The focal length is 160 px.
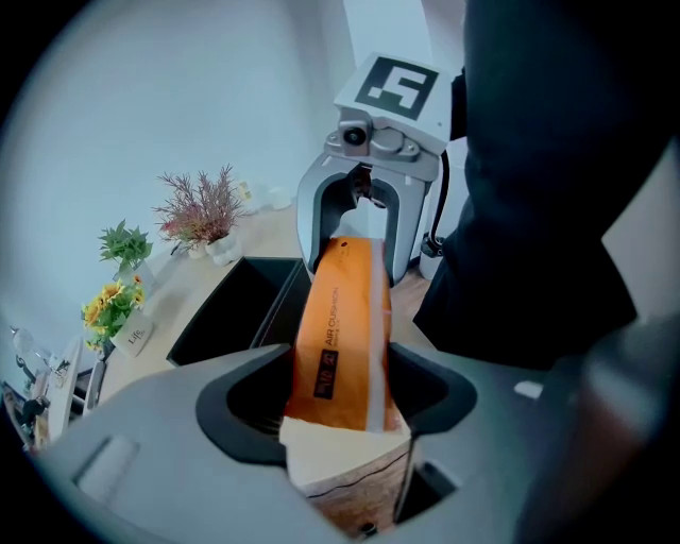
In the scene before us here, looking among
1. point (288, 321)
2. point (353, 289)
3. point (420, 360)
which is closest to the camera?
point (420, 360)

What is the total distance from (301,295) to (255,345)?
0.109 m

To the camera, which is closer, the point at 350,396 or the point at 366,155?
the point at 350,396

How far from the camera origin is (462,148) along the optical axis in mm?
727

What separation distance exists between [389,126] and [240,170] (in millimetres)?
875

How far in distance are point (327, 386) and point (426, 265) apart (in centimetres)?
127.2

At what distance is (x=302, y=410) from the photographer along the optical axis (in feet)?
0.212

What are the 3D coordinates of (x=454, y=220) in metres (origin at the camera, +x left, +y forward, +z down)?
(-0.874, 1.031, -0.371)

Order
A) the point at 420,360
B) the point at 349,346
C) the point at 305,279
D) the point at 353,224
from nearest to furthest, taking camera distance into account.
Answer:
the point at 420,360 < the point at 349,346 < the point at 305,279 < the point at 353,224

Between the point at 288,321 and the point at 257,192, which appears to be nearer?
the point at 288,321

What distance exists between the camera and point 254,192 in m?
0.755

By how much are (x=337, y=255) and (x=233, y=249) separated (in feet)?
1.384

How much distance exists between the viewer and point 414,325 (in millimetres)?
228

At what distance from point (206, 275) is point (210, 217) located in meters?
0.185

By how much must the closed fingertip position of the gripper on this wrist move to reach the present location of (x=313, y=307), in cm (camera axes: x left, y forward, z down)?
(2.4, -0.7, -2.8)

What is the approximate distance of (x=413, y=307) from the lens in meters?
1.040

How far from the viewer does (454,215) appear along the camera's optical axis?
1.009 meters

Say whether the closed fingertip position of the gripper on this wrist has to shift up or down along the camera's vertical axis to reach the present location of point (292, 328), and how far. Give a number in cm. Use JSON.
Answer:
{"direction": "down", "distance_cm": 3.4}

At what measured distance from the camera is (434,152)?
0.105 metres

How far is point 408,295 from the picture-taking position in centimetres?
111.8

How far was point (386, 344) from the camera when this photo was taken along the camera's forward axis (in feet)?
0.292

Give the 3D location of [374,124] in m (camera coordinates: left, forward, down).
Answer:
(-0.029, 0.102, -0.117)

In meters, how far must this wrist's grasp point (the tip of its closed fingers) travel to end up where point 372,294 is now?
0.039

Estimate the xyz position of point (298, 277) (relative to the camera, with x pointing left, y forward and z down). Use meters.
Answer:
(0.061, 0.233, 0.013)

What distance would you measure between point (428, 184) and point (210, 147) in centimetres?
96.5

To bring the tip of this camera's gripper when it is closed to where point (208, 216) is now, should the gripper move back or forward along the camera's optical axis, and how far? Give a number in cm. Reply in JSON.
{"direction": "forward", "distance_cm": 22.4}
